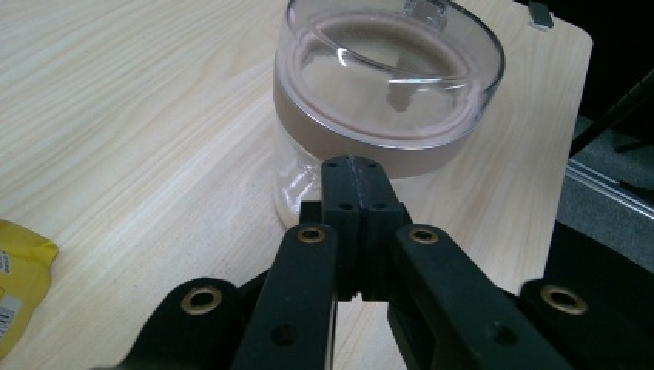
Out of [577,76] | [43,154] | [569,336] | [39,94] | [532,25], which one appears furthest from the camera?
[532,25]

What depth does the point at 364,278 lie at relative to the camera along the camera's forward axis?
0.082 m

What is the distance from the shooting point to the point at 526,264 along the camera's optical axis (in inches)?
7.62

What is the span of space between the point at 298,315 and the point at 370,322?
0.401 ft

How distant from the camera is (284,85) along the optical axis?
11.5 cm

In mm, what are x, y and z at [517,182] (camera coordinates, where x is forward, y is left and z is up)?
(228, -130, 2)

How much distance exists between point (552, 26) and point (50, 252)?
0.475 metres

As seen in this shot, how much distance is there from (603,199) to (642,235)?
5.27 inches

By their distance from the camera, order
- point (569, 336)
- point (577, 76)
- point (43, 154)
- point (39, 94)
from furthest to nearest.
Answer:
point (577, 76)
point (39, 94)
point (43, 154)
point (569, 336)

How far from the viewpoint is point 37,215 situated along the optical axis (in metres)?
0.172

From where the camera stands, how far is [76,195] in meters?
0.181

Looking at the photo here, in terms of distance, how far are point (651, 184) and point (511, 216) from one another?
130.0cm

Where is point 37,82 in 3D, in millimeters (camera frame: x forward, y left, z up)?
(221, 193, 69)

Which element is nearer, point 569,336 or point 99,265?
point 569,336

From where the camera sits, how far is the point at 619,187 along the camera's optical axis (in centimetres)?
105.5

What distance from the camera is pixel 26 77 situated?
0.223m

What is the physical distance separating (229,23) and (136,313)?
239 millimetres

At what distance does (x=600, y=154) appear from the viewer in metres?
1.143

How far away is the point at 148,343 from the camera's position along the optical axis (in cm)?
5.1

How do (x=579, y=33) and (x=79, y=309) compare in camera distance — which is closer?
(x=79, y=309)

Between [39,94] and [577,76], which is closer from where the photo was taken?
[39,94]

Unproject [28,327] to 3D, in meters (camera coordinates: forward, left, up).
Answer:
(0.144, 0.129, -0.062)

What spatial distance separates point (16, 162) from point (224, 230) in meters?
0.125
